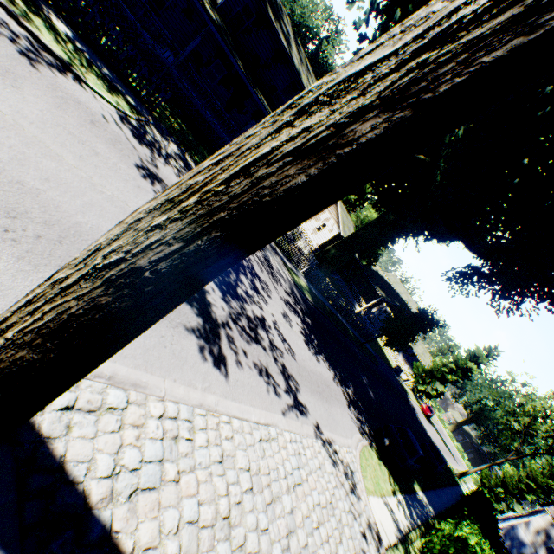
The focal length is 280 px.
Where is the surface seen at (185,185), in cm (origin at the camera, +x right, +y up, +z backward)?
(-53, 53, -161)

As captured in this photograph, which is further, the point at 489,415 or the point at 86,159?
the point at 489,415

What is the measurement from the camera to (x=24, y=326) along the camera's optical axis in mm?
1859

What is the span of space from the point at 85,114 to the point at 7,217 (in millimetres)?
5172

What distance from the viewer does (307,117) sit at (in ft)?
4.63

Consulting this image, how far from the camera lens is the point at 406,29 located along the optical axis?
1.34 metres

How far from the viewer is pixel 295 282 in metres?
18.2

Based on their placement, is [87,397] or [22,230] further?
[22,230]

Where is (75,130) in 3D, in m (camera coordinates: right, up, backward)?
(-5.05, 3.68, -6.95)

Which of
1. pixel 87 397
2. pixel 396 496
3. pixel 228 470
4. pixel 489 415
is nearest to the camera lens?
pixel 87 397

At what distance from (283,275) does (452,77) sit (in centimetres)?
1552

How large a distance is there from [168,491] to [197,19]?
26.0 meters

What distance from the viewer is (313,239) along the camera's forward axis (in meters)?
36.2

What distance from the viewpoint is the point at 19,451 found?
293 cm

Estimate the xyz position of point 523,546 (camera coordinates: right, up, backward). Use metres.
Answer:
(26.38, -28.88, -29.67)

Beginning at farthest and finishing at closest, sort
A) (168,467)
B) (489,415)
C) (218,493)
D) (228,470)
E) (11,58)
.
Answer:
(489,415)
(11,58)
(228,470)
(218,493)
(168,467)

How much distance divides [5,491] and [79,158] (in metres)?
6.43

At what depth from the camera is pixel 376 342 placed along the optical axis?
46000 millimetres

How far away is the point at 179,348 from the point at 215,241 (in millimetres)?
4876

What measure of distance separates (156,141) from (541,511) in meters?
54.1

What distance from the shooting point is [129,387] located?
173 inches

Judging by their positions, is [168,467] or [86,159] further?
[86,159]

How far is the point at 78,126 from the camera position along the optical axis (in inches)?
281
